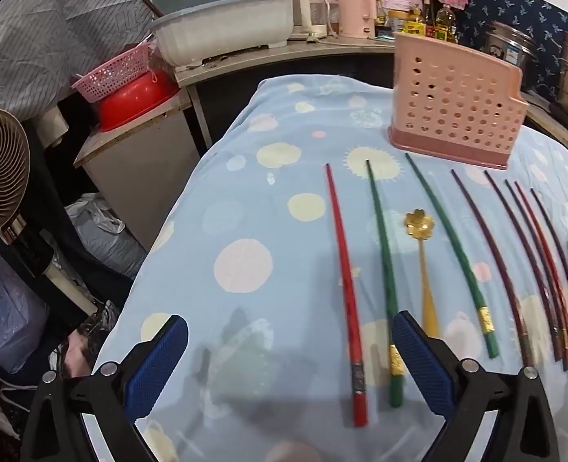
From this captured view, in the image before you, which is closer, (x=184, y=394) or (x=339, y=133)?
(x=184, y=394)

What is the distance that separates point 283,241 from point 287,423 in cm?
13.3

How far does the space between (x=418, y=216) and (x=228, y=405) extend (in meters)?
0.202

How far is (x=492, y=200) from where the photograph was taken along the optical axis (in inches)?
8.07

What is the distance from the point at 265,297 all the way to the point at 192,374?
74mm

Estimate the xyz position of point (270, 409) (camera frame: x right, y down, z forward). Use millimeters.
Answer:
(-8, 102, 117)

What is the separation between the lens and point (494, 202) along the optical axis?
203mm

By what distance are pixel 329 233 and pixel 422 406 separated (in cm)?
14.8

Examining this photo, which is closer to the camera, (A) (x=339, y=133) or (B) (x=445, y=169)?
(B) (x=445, y=169)

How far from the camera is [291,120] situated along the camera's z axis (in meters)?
0.342

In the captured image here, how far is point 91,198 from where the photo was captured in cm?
62.9

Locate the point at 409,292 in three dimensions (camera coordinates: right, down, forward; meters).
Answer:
(0.089, 0.043, 0.159)

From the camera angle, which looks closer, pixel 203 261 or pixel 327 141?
pixel 203 261

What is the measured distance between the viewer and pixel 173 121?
56.0 centimetres

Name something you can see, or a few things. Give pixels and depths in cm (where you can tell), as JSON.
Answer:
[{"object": "gold flower spoon", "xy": [421, 237], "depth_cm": 18.8}, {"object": "pink kettle", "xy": [356, 9]}, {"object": "white tub", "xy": [222, 30], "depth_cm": 48.2}, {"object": "red basin", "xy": [132, 98], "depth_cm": 54.3}, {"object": "pink perforated utensil holder", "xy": [455, 112], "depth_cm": 21.7}]

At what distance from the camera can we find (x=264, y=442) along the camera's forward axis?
103 millimetres

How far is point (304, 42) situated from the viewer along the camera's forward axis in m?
0.651

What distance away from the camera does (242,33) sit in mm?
515
